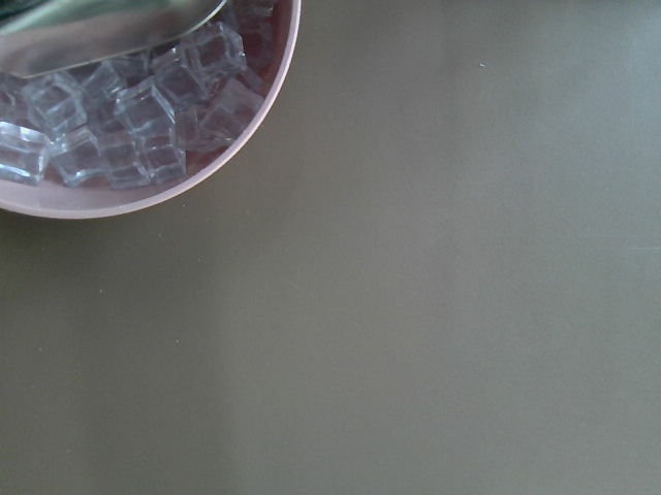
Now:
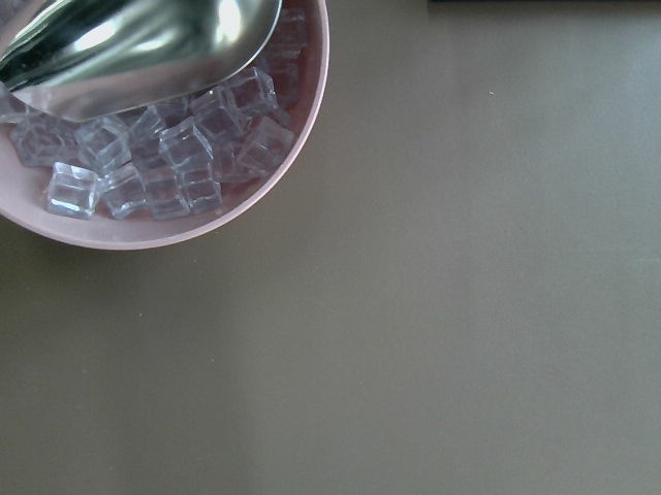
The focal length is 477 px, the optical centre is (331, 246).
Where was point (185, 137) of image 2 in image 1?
[143, 98]
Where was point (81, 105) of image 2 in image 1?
[27, 59]
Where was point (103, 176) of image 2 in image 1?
[55, 139]
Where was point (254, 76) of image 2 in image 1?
[220, 33]
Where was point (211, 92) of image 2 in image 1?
[174, 50]
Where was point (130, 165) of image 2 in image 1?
[85, 128]
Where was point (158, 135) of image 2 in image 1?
[115, 95]
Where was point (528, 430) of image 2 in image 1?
[506, 422]
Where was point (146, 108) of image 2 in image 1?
[100, 64]
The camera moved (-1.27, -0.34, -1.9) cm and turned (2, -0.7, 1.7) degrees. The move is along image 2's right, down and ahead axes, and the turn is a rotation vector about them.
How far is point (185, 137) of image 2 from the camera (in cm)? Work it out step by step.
Match in image 1: (143, 98)
Lens distortion: small
Without the rotation = (143, 98) rotated by (-2, 0.7, -1.7) degrees = (148, 122)
Parallax in x = 148 − 185 = -37 px
Pixels from centre = 148 − 331 = -183 px
Depth = (focal length × move right − pixels from centre × move ahead) ÷ parallax = (477 × (-1.27) − (-183) × (-1.9)) ÷ (-37) = (-605.79 − 347.7) ÷ (-37) = -953.49 ÷ (-37) = 25.8 cm
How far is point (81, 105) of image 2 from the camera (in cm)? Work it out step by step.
Match in image 1: (27, 59)
Lens distortion: small
Without the rotation = (27, 59) rotated by (-2, 0.7, -1.7) degrees = (34, 88)
Parallax in x = 34 − 81 = -47 px
Pixels from centre = 34 − 331 = -297 px
Depth = (focal length × move right − pixels from centre × move ahead) ÷ parallax = (477 × (-1.27) − (-297) × (-1.9)) ÷ (-47) = (-605.79 − 564.3) ÷ (-47) = -1170.09 ÷ (-47) = 24.9 cm
